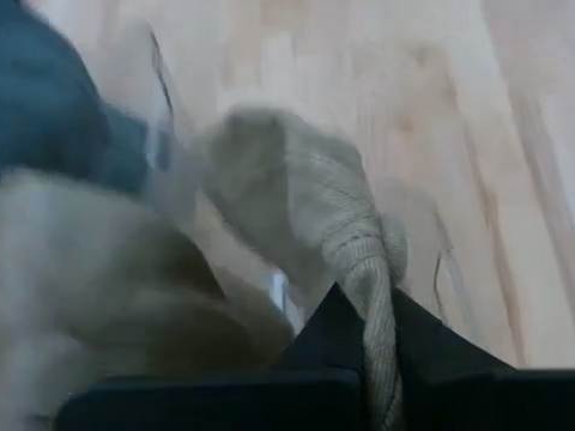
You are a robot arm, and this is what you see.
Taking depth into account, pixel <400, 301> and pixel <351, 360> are 2.8 centimeters apart.
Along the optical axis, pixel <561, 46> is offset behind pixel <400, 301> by 27.3 centimeters.
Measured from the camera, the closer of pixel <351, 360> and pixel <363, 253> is pixel <351, 360>.
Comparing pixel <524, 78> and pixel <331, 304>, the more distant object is pixel <524, 78>.
